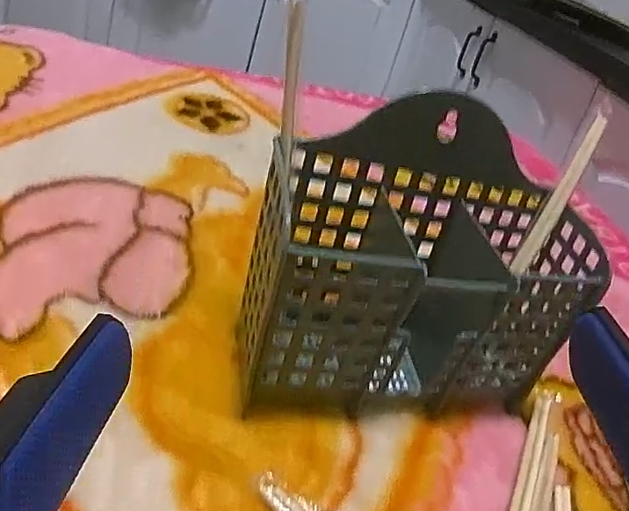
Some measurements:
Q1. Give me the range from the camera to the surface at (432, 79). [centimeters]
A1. 126.9 centimeters.

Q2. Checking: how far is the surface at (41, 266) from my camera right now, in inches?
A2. 12.0 inches.

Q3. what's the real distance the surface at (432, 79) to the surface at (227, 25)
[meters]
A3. 0.576 meters.

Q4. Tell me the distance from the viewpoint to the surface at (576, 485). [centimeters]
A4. 27.5 centimeters.

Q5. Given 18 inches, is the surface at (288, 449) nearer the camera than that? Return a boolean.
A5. True

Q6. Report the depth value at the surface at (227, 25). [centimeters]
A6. 136.2 centimeters.

